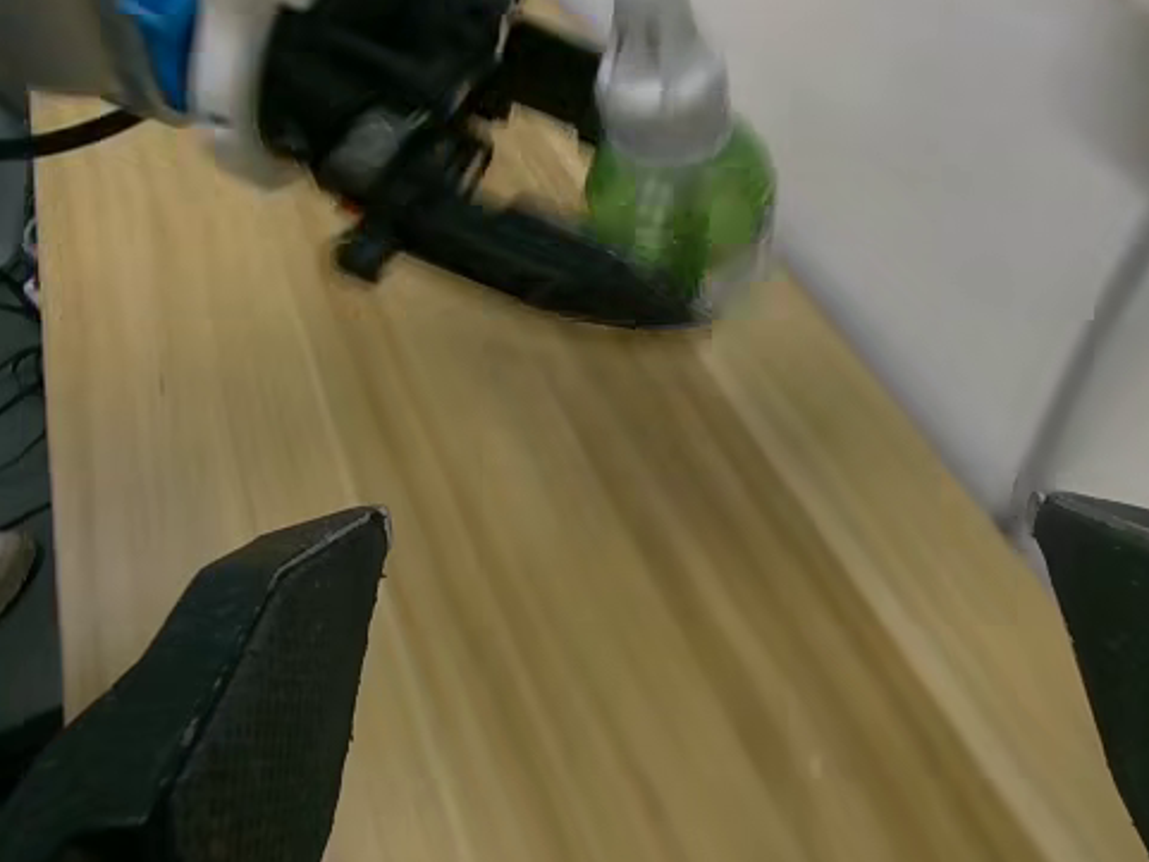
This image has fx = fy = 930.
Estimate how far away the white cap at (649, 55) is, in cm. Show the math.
True size ≈ 2.4 cm
Opposite edges: (603, 60), (710, 49)
Size in the image = √((710 − 603)² + (60 − 49)²) = 108 px
Depth = focal length × true size ÷ size in the image = 930 × 2.4 ÷ 108 = 20.7 cm
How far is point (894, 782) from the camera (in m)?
0.291
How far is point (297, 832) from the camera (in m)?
0.075
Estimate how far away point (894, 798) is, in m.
0.287
